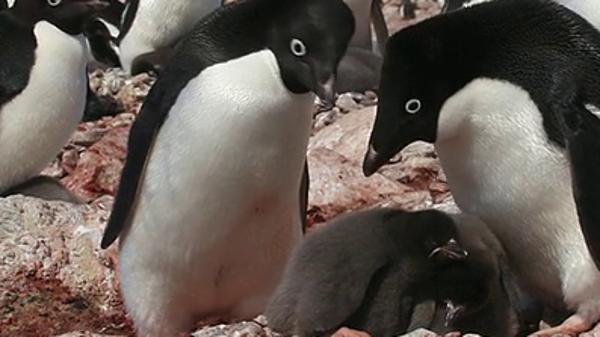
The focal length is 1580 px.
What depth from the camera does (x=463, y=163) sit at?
4.76 m

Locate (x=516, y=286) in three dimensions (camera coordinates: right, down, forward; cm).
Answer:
(65, 36, 477)

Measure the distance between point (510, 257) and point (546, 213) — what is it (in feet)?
0.79

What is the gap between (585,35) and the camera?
4.72 meters

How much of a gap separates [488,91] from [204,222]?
1.06 m

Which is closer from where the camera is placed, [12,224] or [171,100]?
[171,100]

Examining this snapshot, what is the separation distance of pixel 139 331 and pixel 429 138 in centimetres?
129

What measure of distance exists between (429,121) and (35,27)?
11.3 ft

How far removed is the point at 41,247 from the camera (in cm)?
634

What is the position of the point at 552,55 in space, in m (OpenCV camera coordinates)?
(0.74, -0.33, 4.62)

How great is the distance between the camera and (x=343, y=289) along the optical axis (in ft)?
14.9

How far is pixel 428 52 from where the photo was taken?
15.3 feet

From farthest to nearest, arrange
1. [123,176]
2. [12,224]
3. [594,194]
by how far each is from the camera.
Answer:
[12,224] → [123,176] → [594,194]

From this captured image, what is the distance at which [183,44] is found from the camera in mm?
5275

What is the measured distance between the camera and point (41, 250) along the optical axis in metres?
6.33

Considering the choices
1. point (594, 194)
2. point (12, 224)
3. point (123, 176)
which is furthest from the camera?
point (12, 224)

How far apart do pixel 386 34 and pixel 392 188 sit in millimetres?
5857

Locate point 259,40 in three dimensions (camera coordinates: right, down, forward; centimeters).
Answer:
(-13, -41, 498)

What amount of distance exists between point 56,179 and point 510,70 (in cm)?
387

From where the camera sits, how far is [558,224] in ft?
15.1

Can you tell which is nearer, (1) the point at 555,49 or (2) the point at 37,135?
(1) the point at 555,49

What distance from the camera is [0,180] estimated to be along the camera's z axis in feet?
24.4
